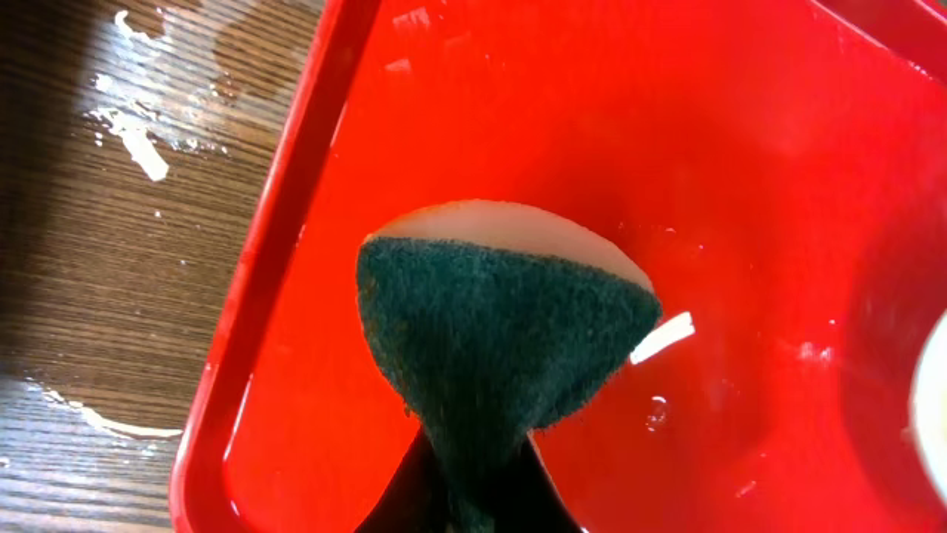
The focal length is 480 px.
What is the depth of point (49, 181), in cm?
14.3
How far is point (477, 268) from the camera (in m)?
0.069
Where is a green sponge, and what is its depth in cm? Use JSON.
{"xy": [505, 327], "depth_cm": 6.9}
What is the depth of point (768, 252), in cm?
21.0
